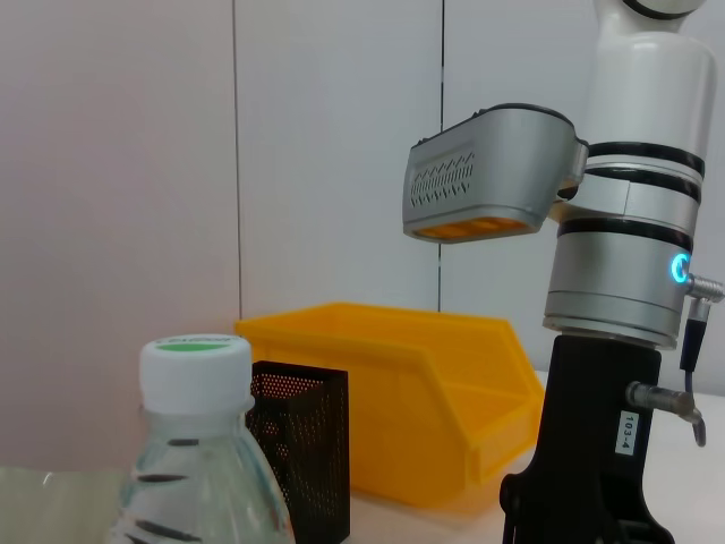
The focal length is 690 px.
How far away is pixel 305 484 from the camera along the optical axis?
15.87 inches

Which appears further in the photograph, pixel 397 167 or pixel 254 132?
pixel 397 167

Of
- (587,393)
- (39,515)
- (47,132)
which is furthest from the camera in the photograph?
(47,132)

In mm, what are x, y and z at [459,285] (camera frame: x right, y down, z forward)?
(143, 13, 941)

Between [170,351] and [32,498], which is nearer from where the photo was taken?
[170,351]

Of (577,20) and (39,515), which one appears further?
(577,20)

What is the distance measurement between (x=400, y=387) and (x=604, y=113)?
0.764 feet

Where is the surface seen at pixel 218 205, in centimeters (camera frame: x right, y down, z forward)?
(-11.9, -6.0, 59.9)

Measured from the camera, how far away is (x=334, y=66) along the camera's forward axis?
28.50 inches

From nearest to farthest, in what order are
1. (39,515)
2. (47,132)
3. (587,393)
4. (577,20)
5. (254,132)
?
(587,393) → (39,515) → (47,132) → (254,132) → (577,20)

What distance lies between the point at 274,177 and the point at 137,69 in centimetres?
17.2

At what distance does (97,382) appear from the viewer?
0.513 meters

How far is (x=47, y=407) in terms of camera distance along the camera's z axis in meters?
0.482

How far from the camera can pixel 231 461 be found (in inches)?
8.05

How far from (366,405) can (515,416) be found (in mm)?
110

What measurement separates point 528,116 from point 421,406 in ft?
0.833

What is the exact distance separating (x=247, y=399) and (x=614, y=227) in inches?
7.18

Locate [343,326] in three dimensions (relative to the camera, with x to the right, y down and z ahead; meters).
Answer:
(-0.010, 0.049, 0.647)

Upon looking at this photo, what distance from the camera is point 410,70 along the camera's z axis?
85.1cm

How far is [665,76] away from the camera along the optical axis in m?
0.308

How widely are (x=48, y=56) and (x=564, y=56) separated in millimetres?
604

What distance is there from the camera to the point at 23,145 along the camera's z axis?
453 mm

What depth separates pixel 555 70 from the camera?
0.847 meters
